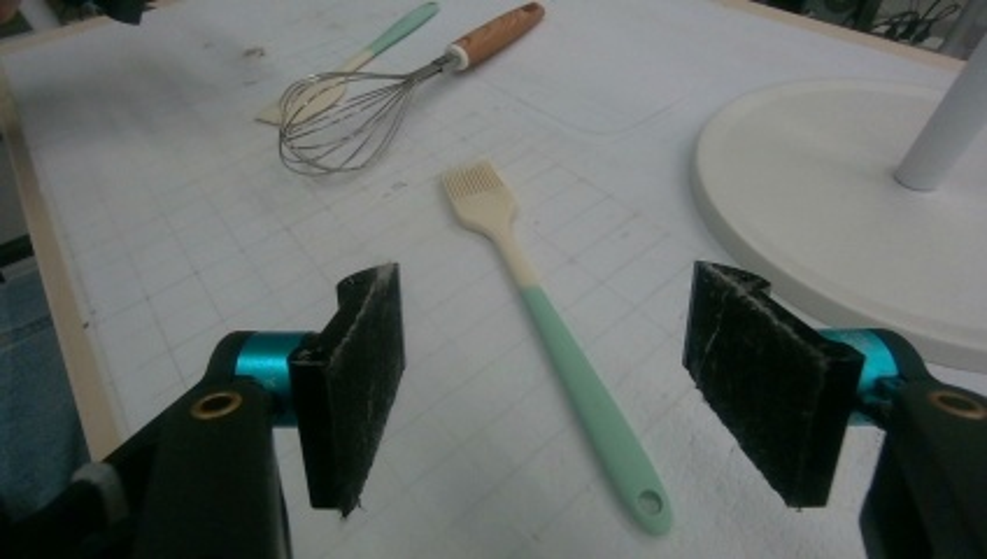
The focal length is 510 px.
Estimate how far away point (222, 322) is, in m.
0.228
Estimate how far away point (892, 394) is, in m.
0.065
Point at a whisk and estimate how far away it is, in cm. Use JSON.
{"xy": [334, 140], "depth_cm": 32.1}
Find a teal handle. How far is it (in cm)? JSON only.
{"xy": [622, 455], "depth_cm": 17.2}
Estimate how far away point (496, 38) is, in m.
0.375
